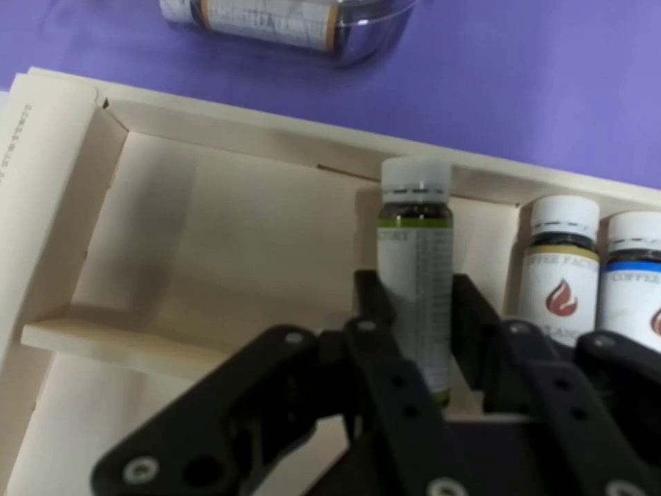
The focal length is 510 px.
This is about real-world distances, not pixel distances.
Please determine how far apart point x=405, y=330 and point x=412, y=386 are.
6.4 cm
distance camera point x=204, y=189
20.6 cm
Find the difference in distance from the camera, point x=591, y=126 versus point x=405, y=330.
4.9 cm
